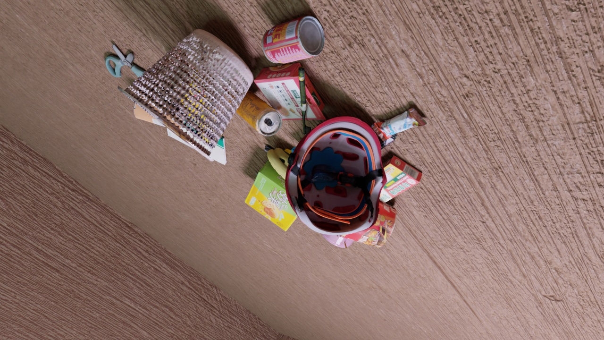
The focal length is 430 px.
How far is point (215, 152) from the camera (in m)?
1.289
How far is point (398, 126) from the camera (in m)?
0.803
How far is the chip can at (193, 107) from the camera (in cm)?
107.5
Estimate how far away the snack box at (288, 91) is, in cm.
87.4
